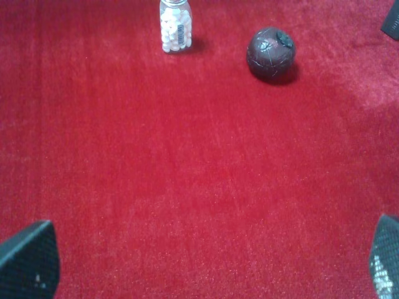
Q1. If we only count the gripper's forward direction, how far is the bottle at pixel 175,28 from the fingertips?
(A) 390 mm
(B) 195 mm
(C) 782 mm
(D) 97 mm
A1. (A)

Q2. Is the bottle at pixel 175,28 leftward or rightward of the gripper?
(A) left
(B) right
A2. (A)

